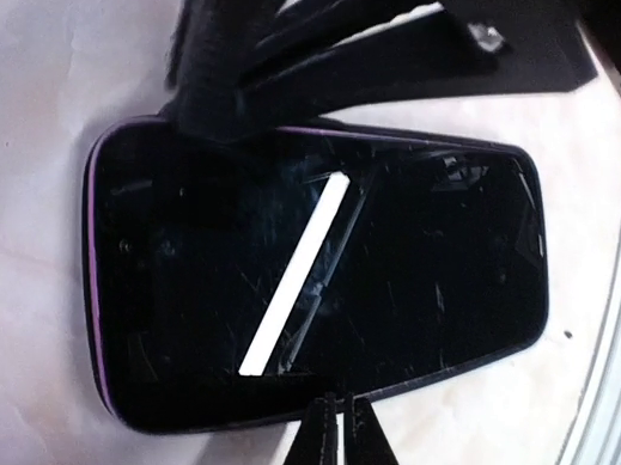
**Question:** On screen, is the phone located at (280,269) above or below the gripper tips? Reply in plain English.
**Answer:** The phone located at (280,269) appears above the gripper tips in the photo.

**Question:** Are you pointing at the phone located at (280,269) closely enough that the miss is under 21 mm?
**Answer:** No.

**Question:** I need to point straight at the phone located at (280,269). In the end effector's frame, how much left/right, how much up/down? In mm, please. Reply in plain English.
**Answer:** Move the gripper 14 mm to the left and 31 mm up.

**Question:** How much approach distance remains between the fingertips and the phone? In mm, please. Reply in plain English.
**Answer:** Roughly 19 mm.

